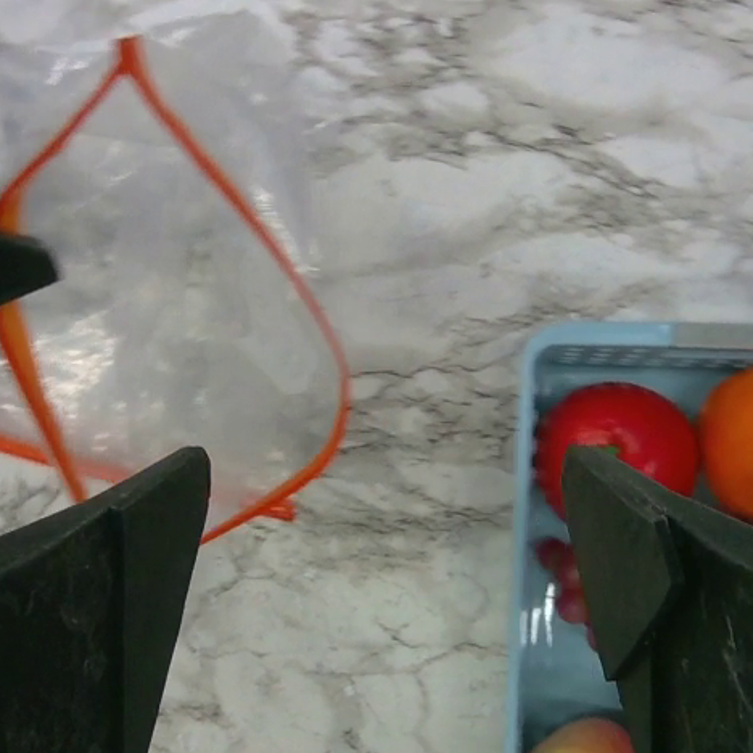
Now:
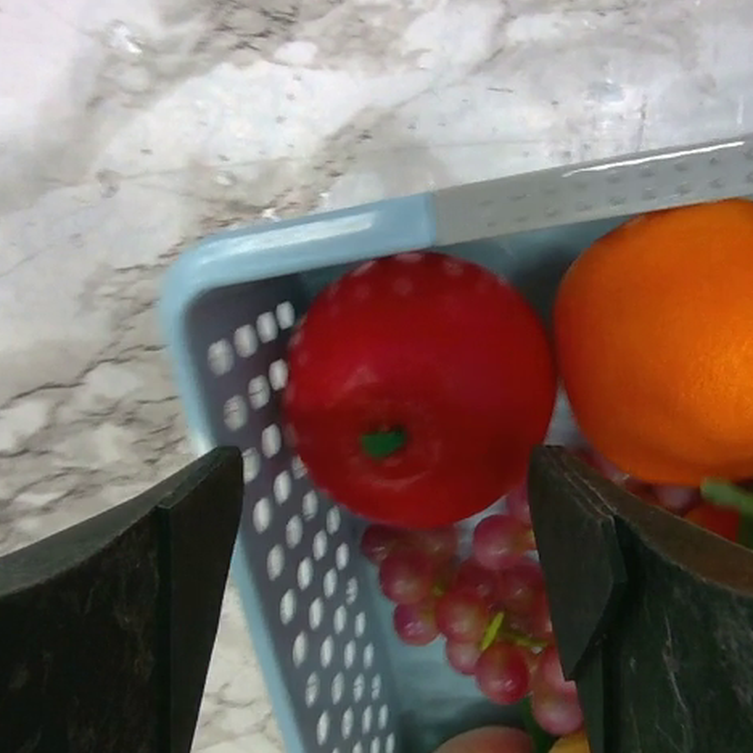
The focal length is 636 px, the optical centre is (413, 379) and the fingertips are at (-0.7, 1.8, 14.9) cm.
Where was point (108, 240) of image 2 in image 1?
[471, 300]
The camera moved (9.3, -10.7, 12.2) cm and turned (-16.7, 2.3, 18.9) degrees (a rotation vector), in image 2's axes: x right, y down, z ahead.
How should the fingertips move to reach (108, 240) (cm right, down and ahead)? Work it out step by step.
Same point in image 1: (471, 300)
Lens distortion: small
Corrected for the turn = (471, 300) rotated by (16.7, -2.3, -18.9) degrees = (386, 91)
Parallax in x = 386 - 108 = 278 px
Pixels from centre = 386 - 413 = -27 px
Depth = (focal length * move right - pixels from centre * move ahead) / parallax = (636 * 9.3 - (-27) * 12.2) / 278 = (5914.8 - (-329.4)) / 278 = 6244.2 / 278 = 22.5 cm
Right of the camera = (x - centre x) * depth / focal length = (108 - 413) * 22.5 / 636 = -10.8 cm
Down from the camera = (y - centre y) * depth / focal length = (240 - 379) * 22.5 / 636 = -4.9 cm
Offset = (right, down, depth) - fingertips = (-10.8, -4.9, 22.5) - (-0.7, 1.8, 14.9) = (-10.1, -6.7, 7.6) cm
Between the fingers? no
